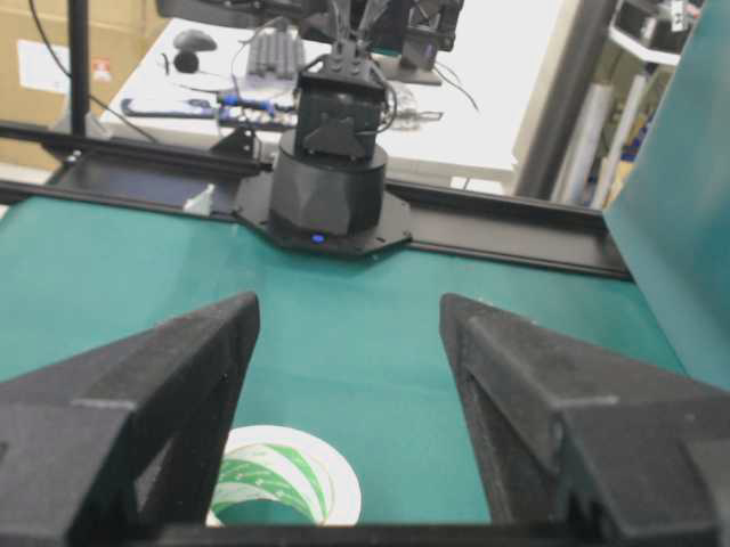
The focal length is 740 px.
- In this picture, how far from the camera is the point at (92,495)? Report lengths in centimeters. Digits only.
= 7.8
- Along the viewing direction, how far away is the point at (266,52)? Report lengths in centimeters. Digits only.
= 163.5
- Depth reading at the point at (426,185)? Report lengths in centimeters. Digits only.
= 98.6
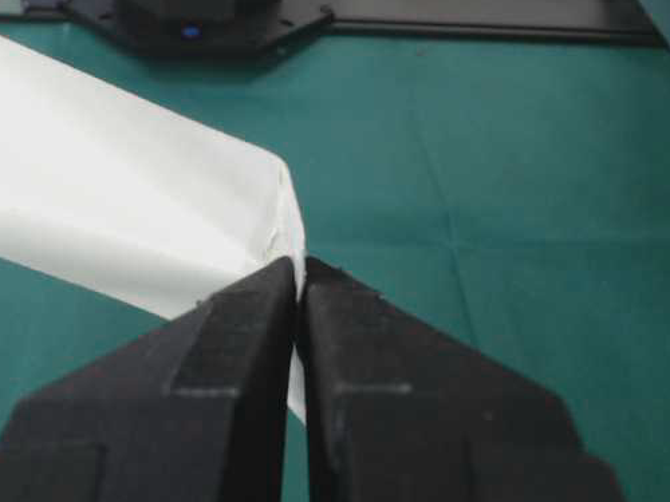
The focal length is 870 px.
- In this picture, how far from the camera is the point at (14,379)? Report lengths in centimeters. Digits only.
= 36.1
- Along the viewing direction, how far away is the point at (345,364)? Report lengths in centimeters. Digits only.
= 9.9
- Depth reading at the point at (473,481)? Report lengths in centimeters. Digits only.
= 7.8
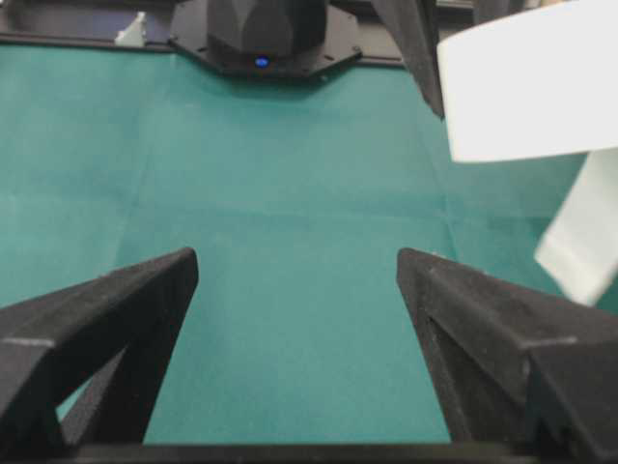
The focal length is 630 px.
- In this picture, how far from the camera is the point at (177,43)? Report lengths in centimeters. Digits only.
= 62.6
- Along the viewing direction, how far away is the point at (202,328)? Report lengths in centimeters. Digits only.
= 38.8
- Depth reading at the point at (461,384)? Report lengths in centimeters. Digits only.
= 12.3
